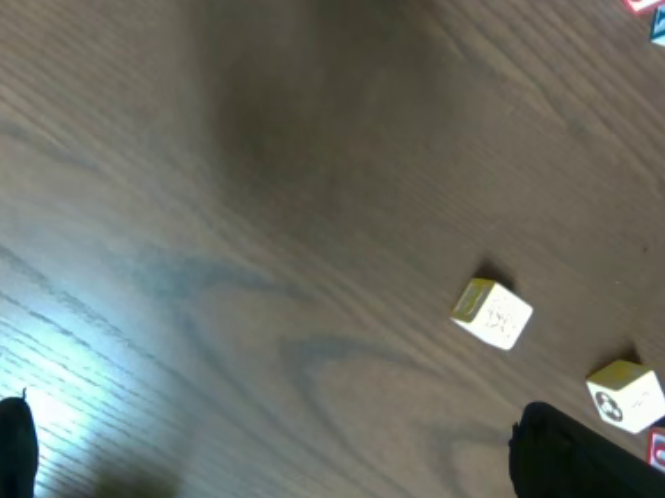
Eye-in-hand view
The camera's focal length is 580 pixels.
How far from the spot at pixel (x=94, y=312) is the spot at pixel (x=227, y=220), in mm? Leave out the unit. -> 92
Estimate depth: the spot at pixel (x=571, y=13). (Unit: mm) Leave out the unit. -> 396
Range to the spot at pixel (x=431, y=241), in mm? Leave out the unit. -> 372
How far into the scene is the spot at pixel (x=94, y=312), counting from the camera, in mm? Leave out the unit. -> 315
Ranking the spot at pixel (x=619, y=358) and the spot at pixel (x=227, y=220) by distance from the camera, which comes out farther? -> spot at pixel (x=619, y=358)
